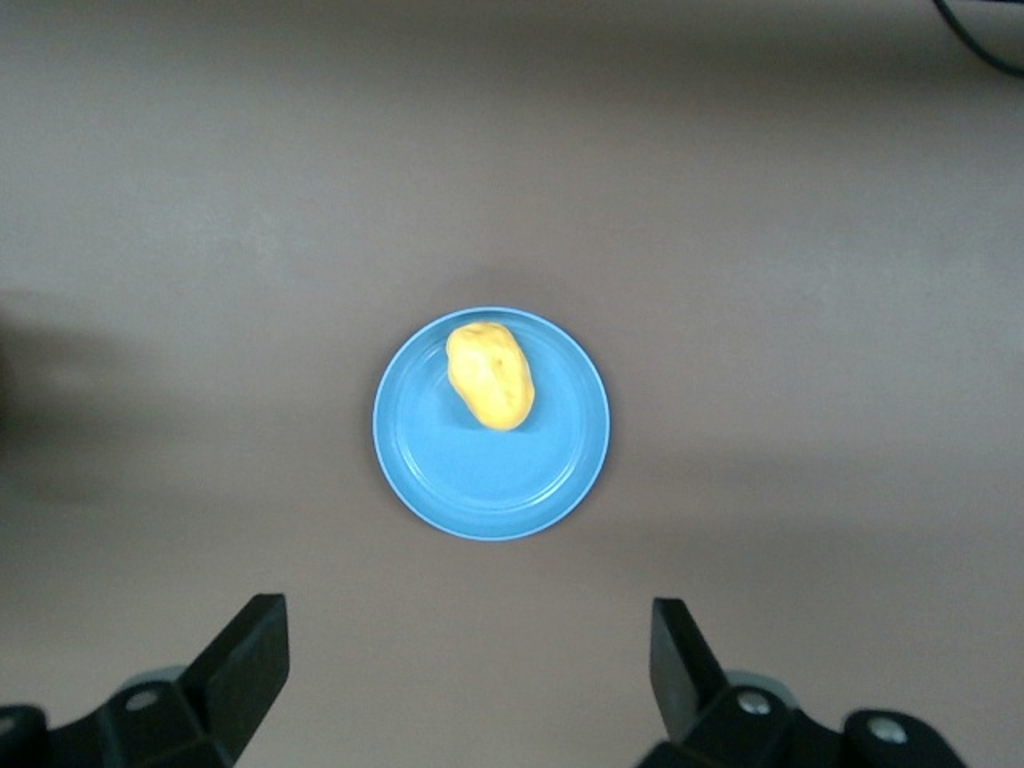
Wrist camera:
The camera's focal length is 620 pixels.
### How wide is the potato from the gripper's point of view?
around 6.1 cm

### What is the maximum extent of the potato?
around 8.9 cm

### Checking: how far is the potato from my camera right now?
around 48.4 cm

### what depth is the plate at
around 54.0 cm

